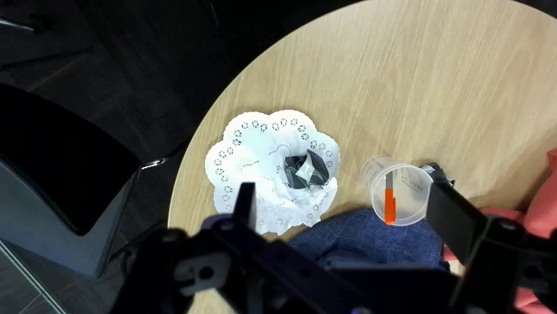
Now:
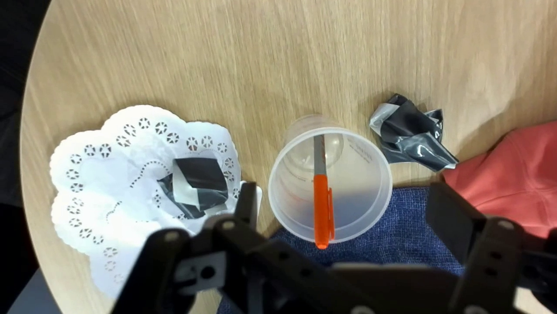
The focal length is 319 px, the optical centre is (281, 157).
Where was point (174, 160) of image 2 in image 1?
[308, 150]
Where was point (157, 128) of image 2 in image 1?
[299, 127]
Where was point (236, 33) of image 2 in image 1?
[368, 96]
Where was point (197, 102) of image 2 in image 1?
[328, 122]
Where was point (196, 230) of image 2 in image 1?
[291, 195]
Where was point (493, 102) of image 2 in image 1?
[481, 188]
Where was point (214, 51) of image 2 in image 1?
[352, 100]
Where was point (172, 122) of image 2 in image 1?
[309, 128]
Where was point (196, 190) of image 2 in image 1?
[312, 171]
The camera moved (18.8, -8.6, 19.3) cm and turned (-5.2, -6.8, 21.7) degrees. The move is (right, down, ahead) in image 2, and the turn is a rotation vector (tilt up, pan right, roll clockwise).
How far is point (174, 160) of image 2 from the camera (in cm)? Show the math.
In image 1: (308, 150)
Lens distortion: small
Without the rotation = (308, 150) rotated by (5.2, 6.8, -21.7) degrees = (336, 104)
Shift in x = 336 - 174 = 162 px
Pixels from centre = 336 - 281 = 55 px
Depth = (focal length * move right - pixels from centre * move ahead) / shift = (319 * 18.8 - 55 * 19.3) / 162 = (5997.2 - 1061.5) / 162 = 4935.7 / 162 = 30.5 cm
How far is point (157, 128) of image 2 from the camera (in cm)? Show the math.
In image 1: (299, 127)
Lens distortion: small
Without the rotation = (299, 127) rotated by (5.2, 6.8, -21.7) degrees = (319, 86)
Shift in x = 319 - 157 = 162 px
Pixels from centre = 319 - 281 = 38 px
Depth = (focal length * move right - pixels from centre * move ahead) / shift = (319 * 18.8 - 38 * 19.3) / 162 = (5997.2 - 733.4) / 162 = 5263.8 / 162 = 32.5 cm
